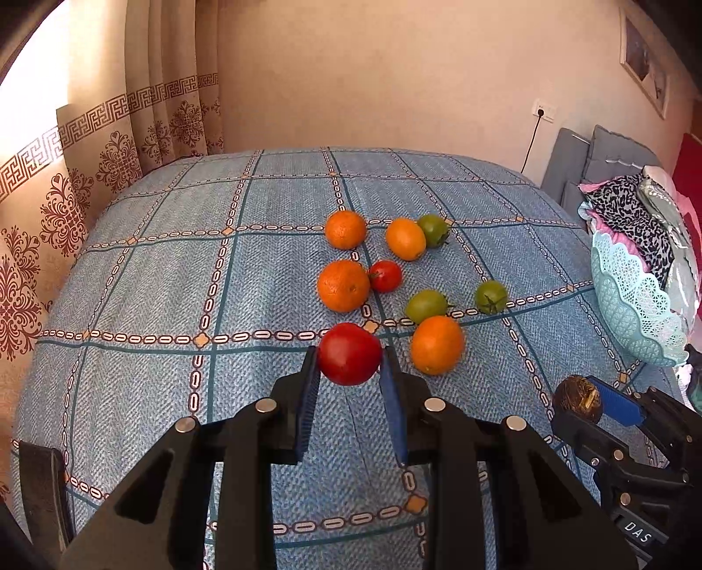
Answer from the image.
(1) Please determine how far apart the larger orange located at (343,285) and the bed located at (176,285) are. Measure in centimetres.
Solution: 14.6 centimetres
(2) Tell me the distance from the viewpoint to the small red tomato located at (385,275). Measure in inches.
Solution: 8.3 inches
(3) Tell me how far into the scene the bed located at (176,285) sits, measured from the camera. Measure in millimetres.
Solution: 200 millimetres
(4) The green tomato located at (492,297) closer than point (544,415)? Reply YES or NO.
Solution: NO
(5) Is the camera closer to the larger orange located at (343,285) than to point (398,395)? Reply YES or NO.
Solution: NO
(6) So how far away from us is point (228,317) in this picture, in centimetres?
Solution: 18.8 centimetres
